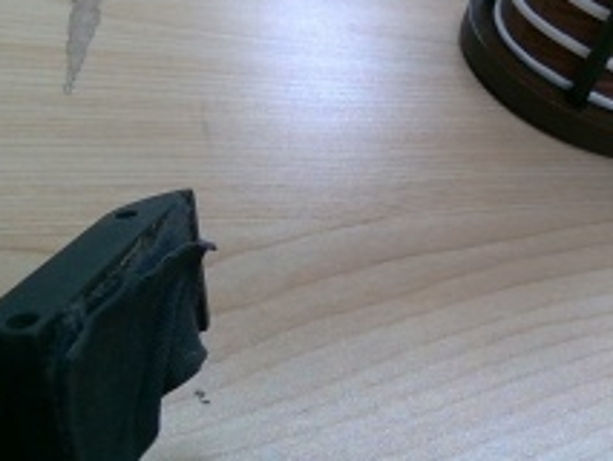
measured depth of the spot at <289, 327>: 0.14 m
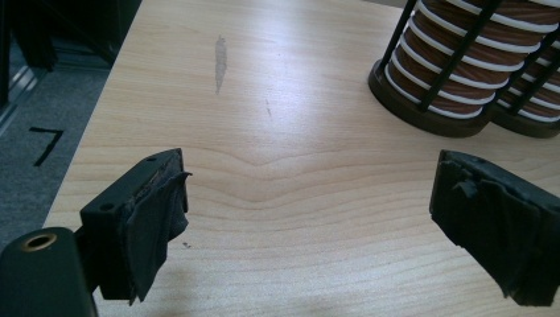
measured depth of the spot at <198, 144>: 0.17 m
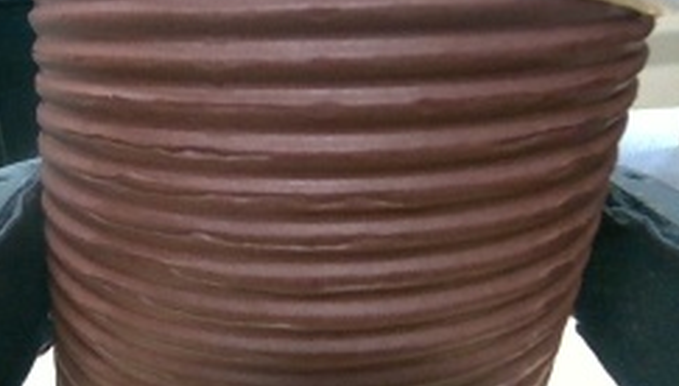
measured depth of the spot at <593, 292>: 0.09 m
